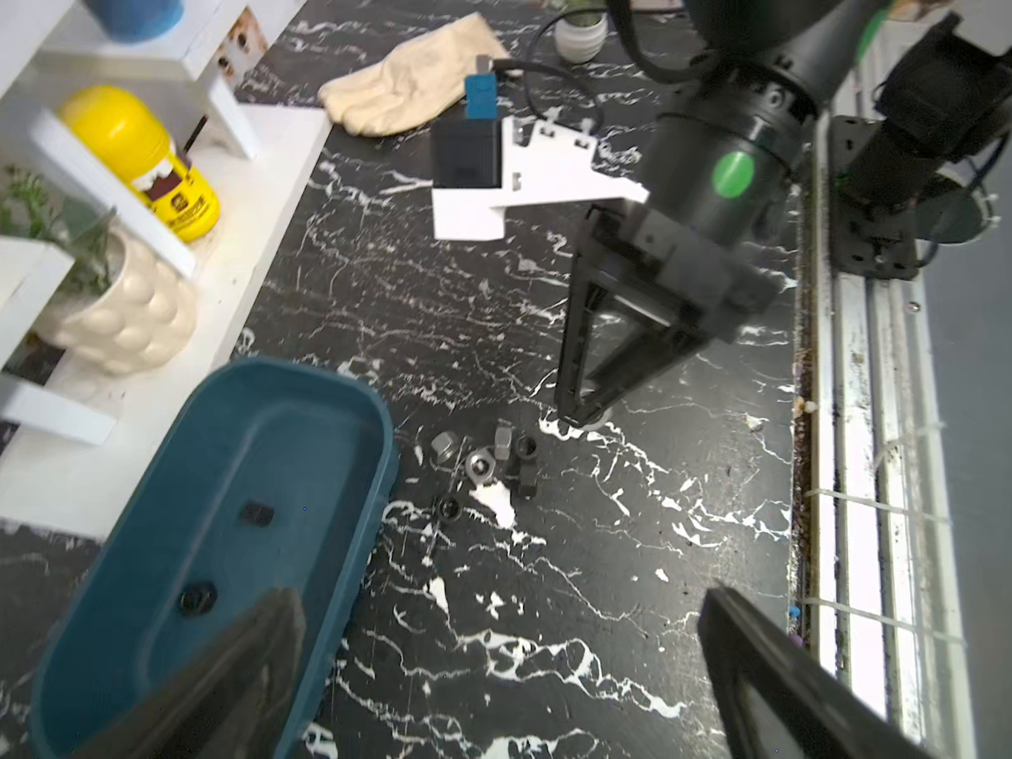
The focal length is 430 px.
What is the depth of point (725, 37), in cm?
16.0
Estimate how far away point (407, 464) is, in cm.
35.3
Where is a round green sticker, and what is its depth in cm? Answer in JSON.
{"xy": [734, 169], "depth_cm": 17.0}
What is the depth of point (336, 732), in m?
0.283
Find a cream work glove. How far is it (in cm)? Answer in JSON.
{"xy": [392, 96], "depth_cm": 52.7}
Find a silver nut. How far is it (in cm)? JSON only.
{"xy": [447, 441], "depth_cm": 33.4}
